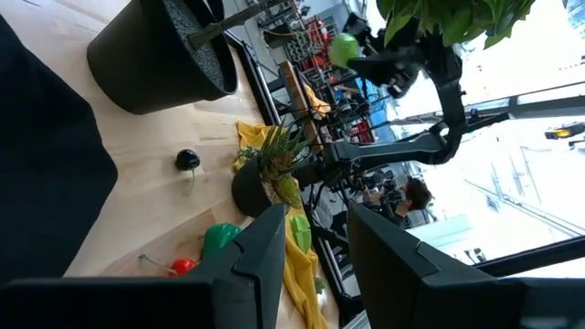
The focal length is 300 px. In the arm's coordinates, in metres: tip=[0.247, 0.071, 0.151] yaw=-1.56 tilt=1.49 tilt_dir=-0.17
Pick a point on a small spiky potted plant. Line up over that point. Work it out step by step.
Small spiky potted plant: pixel (265, 186)
Going straight down, the gripper lands at: (0, 328)
Error right in the image ≈ 0.130 m
Error up in the image ≈ 0.259 m
Image right, in the arm's axes = (cos(yaw), sin(yaw)) = (cos(-1.56), sin(-1.56)) = (0.011, -1.000)
Image up, in the arm's axes = (-sin(yaw), cos(yaw)) = (1.000, 0.011)
Move = error right · image right + error up · image up = 0.130 · (0.011, -1.000) + 0.259 · (1.000, 0.011) = (0.260, -0.127) m
Target = tip + move = (0.247, 0.071) + (0.260, -0.127) = (0.507, -0.056) m
Distance to move = √(0.260² + (-0.127)²) = 0.289 m
Lined up already (within 0.02 m)? 0.289 ≥ 0.02, so no
